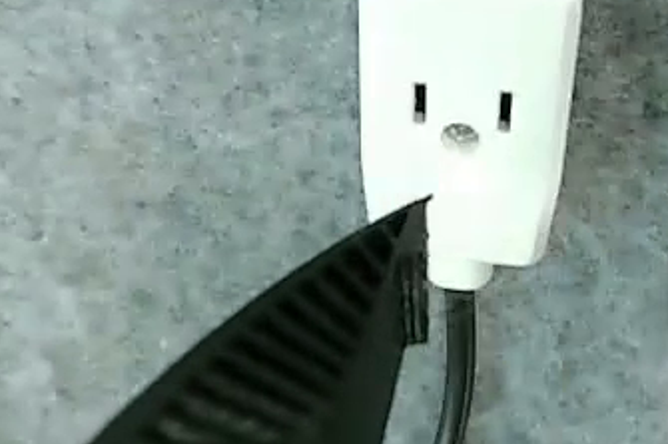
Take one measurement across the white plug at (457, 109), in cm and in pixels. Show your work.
Actual size ≈ 2.8 cm
Opposite edges: (362, 101), (566, 119)
Size in the image = √((566 − 362)² + (119 − 101)²) = 205 px
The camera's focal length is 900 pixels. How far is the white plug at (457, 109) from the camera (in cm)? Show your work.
Distance from the camera = focal length × actual size ÷ size in the image = 900 × 2.8 ÷ 205 = 12.3 cm
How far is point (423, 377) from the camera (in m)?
0.17
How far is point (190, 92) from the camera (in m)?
0.15
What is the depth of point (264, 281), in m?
0.16
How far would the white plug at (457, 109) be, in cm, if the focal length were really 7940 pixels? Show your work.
Distance from the camera = focal length × actual size ÷ size in the image = 7940 × 2.8 ÷ 205 = 108.4 cm
